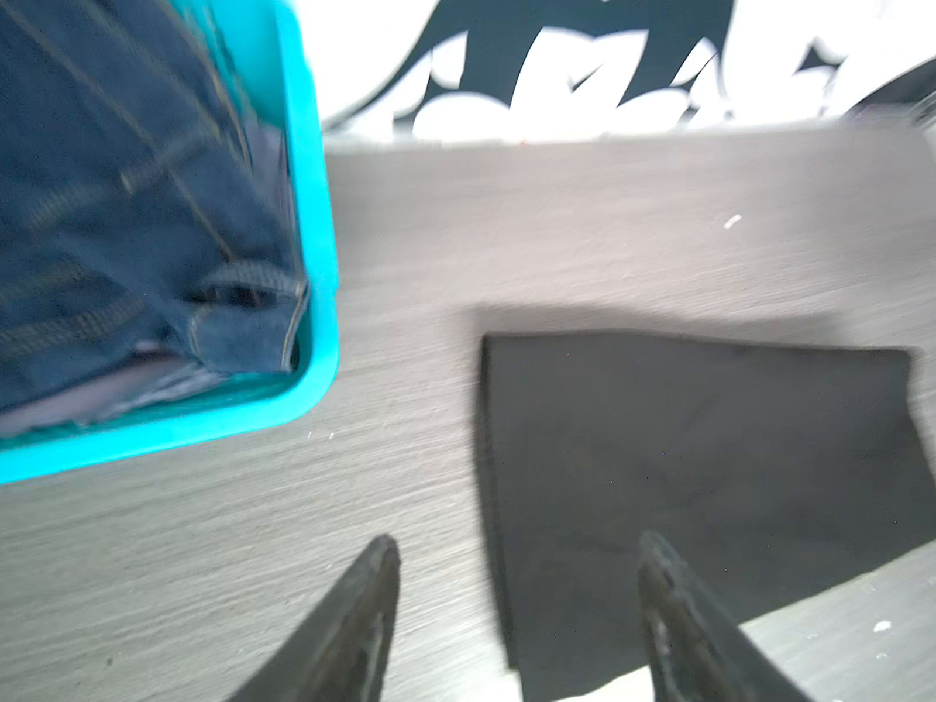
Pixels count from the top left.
Which way — right or left — should the gripper move to line up with the denim skirt at pixel (89, 212)?
1: right 2: left
2
Spatially speaking, is the gripper on the right-hand side of the pale skirt at pixel (89, 401)?
1: No 2: Yes
2
In this photo, which way must the pale skirt at pixel (89, 401) travel vertically to reach the denim skirt at pixel (89, 212): up or down?
1: down 2: up
2
If the gripper moves 0.3m straight forward, do its fingertips overshoot the position level with the denim skirt at pixel (89, 212)?
1: Yes 2: No
1
If the gripper travels 0.05m the way it's pointing, do its fingertips pass the point level with the pale skirt at pixel (89, 401)?
1: No 2: Yes
1
